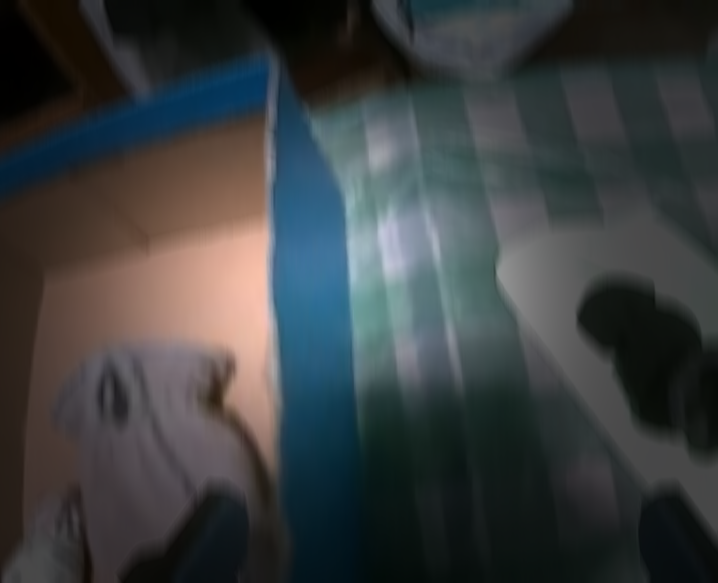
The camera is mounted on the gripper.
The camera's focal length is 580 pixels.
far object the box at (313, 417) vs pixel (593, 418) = Pixel (593, 418)
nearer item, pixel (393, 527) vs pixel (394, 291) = Pixel (393, 527)
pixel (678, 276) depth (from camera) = 253 mm
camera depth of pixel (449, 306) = 265 mm
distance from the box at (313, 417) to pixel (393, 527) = 79 mm
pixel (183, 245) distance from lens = 336 mm
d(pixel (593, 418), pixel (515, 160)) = 146 mm
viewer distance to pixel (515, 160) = 301 mm
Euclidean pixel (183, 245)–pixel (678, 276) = 275 mm
